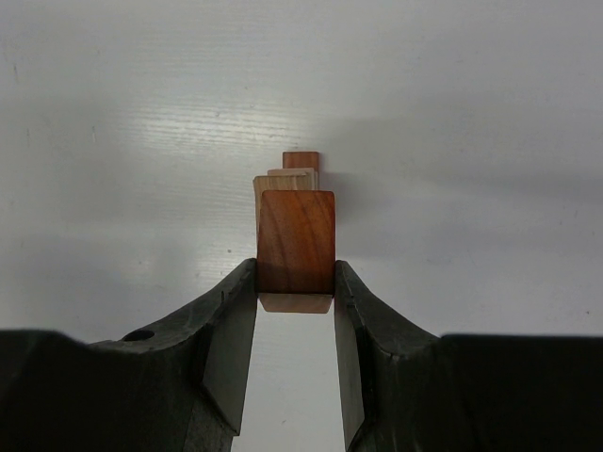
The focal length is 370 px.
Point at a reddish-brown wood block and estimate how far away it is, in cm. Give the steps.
Position in the image: (296, 240)
Opposite edges: (295, 293), (297, 191)
Span in the image = √((297 - 295)² + (293 - 191)²) = 102 px
Physical span ≈ 4.0 cm
Depth = focal length · physical span / span in the image = 370 · 4.0 / 102 = 14.5 cm
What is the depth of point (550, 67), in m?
0.293
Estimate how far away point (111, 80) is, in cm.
32.2
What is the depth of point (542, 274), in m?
0.320
